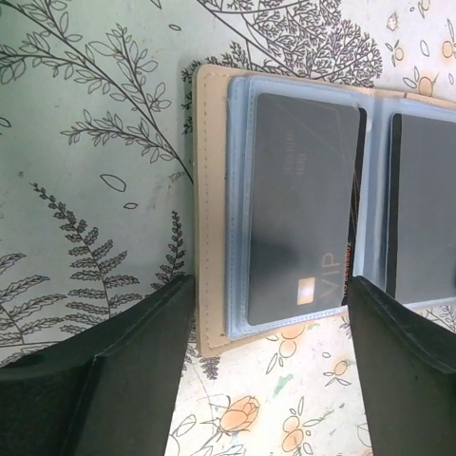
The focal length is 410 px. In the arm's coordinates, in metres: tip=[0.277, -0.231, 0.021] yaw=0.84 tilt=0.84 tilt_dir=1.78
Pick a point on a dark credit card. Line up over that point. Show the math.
Dark credit card: at (310, 132)
Where the gripper would land: (262, 279)
Offset right in the picture ≈ 0.020 m
Offset up in the picture ≈ 0.054 m
Picture right, in the arm's axes = (cos(yaw), sin(yaw)) = (cos(0.84), sin(0.84)) = (0.667, 0.745)
Picture up, in the arm's axes = (-sin(yaw), cos(yaw)) = (-0.745, 0.667)
Move = offset right × picture right + offset up × picture up = 0.020 × (0.667, 0.745) + 0.054 × (-0.745, 0.667) = (-0.027, 0.051) m
Goal = tip + move = (0.277, -0.231) + (-0.027, 0.051) = (0.250, -0.180) m
Distance to move = √((-0.027)² + 0.051²) = 0.058 m
Lined up before the move (within 0.02 m)? 0.058 ≥ 0.02, so no
